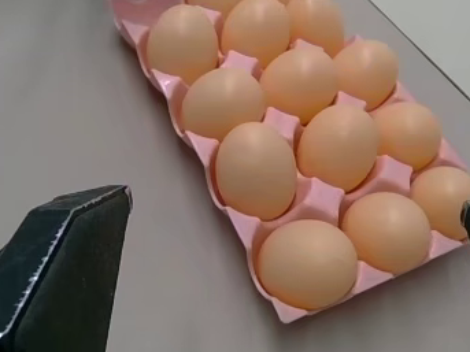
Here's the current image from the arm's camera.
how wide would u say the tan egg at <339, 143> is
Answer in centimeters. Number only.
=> 4
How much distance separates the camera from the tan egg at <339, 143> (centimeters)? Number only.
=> 27
